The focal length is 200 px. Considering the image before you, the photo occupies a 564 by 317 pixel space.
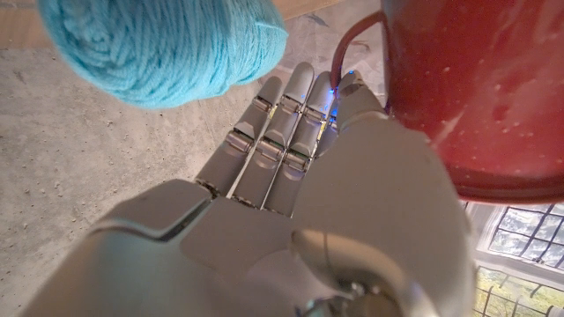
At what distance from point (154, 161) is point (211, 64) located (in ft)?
1.435

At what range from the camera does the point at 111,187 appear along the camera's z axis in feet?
1.394

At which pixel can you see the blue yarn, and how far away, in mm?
(159, 44), 121 mm

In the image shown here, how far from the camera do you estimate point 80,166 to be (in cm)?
38.1

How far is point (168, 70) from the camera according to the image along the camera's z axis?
13.1 centimetres

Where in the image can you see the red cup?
(477,88)

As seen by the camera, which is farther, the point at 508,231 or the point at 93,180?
the point at 508,231

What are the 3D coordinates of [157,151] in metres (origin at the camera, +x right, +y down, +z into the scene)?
(-0.324, -0.032, 0.494)

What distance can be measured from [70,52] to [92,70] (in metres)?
0.012

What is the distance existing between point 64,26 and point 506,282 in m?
0.886

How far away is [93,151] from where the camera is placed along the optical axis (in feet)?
1.295

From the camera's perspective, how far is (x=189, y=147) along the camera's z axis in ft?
1.865

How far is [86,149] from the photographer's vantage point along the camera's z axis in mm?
386

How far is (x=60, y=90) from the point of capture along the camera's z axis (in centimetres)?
34.9

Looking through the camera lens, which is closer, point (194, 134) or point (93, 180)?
point (93, 180)

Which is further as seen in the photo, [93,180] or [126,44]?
[93,180]

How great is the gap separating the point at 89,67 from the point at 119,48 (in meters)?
0.031

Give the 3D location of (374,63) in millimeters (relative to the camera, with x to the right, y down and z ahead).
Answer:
(202, -213, 443)

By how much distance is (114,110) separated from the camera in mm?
414
